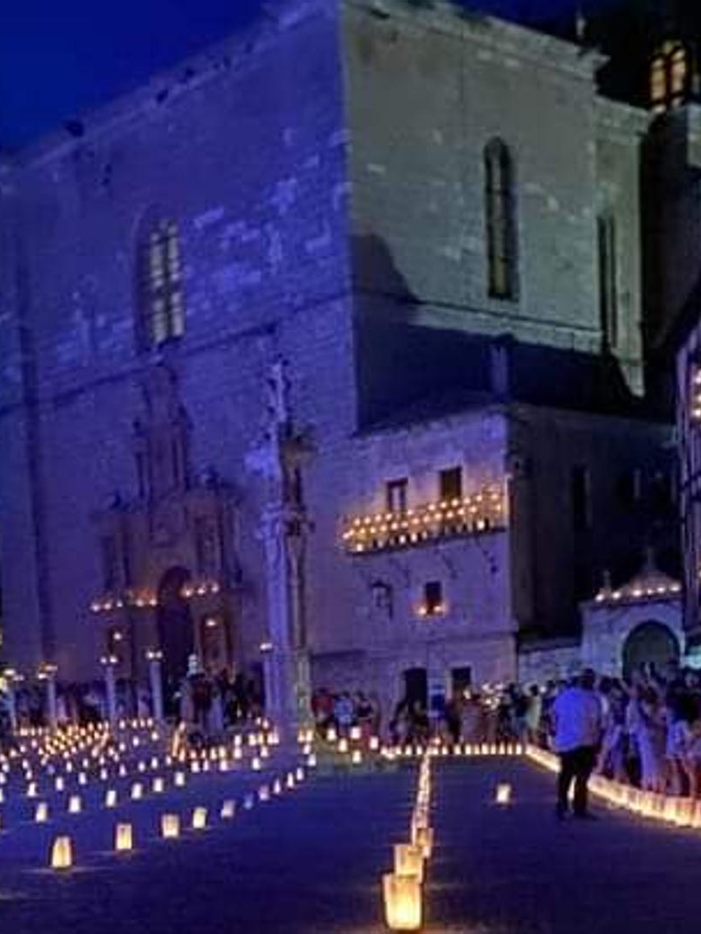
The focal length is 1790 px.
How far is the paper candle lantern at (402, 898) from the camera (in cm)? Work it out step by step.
Edge pixels: (402, 873), (402, 931)
Physical size ≈ 32.1 cm
Apparent size = 931 − 873 = 58 px
Distance = focal length × physical size ÷ apparent size = 1790 × 32.1 ÷ 58 = 990.7 cm
